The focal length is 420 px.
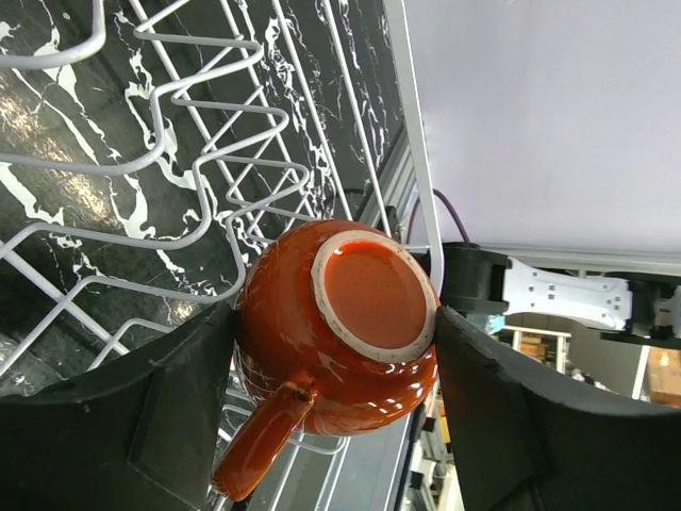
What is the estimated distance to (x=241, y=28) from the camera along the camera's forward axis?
27.5cm

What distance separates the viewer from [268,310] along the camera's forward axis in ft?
0.45

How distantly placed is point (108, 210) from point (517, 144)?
0.64 meters

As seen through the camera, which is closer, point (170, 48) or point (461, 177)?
point (170, 48)

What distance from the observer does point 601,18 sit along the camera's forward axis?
50.8 centimetres

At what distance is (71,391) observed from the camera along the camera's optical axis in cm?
6.9

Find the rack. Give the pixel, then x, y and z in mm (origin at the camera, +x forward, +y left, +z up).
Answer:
(413,149), at (269, -46, 71)

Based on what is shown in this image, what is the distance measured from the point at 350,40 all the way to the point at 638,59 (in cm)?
38.7

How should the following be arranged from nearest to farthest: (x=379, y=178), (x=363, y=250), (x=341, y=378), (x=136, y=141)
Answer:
1. (x=341, y=378)
2. (x=363, y=250)
3. (x=136, y=141)
4. (x=379, y=178)

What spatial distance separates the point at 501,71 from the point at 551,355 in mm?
3656

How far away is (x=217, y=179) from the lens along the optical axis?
26.4cm

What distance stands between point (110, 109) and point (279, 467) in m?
0.30

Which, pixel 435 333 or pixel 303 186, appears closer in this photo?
pixel 435 333

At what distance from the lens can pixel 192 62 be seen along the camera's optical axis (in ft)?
0.78

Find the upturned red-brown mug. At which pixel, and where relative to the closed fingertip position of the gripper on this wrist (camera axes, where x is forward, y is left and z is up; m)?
(372, 293), offset (-0.005, -0.013, 0.008)

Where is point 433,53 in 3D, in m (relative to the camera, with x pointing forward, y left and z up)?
(0.603, -0.134, 0.301)

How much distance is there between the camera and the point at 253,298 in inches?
5.57

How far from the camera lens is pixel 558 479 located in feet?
0.22

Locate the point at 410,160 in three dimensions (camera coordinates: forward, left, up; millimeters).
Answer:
(636, -104, 152)
